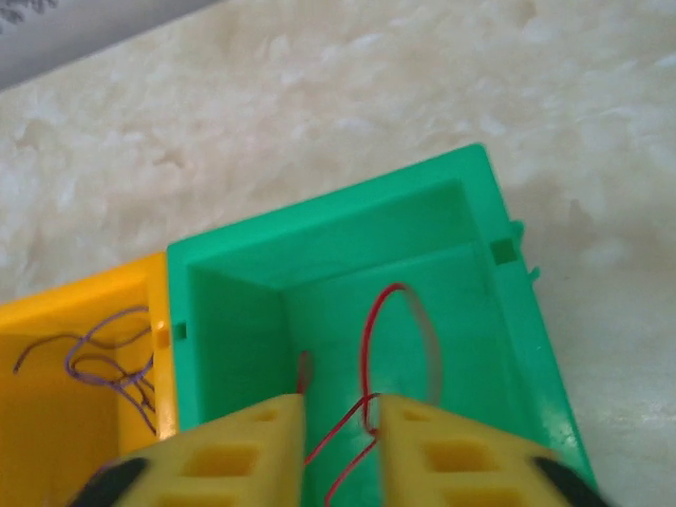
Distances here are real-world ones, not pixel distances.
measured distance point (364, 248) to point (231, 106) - 15 cm.
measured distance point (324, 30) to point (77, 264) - 23 cm.
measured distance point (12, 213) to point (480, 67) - 36 cm.
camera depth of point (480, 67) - 21 cm.
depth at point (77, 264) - 29 cm.
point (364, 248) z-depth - 18 cm.
